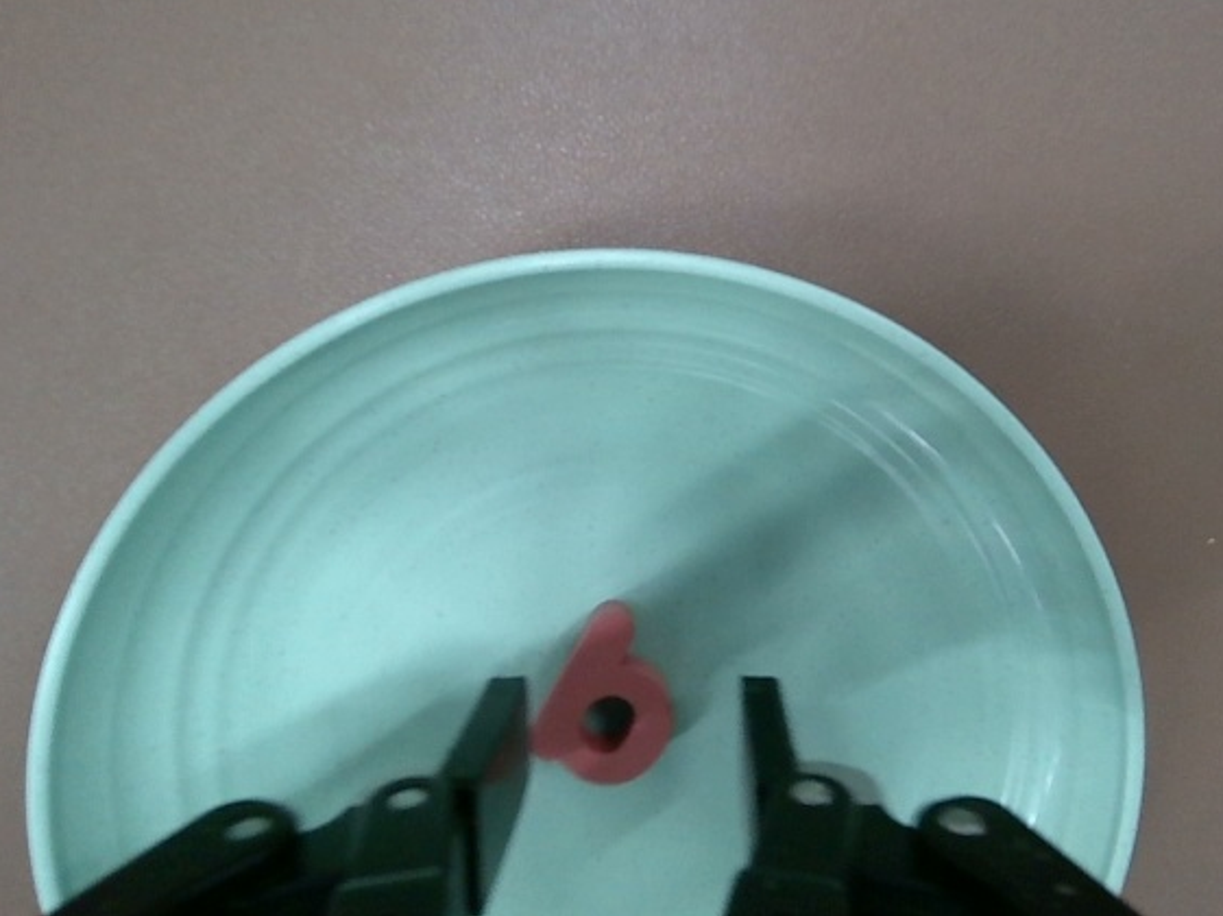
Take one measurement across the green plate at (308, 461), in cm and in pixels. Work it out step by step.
True span ~ 17.7 cm
Edge pixels: (75, 584), (1112, 584)
Span in pixels = 1112 - 75 = 1037 px
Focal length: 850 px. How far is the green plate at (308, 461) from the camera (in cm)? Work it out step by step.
Depth = focal length * true span / span in pixels = 850 * 17.7 / 1037 = 14.5 cm
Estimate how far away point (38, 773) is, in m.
0.138
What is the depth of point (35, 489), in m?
0.159
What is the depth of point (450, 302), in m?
0.139
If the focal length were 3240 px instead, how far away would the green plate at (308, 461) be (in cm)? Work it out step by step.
Depth = focal length * true span / span in pixels = 3240 * 17.7 / 1037 = 55.3 cm
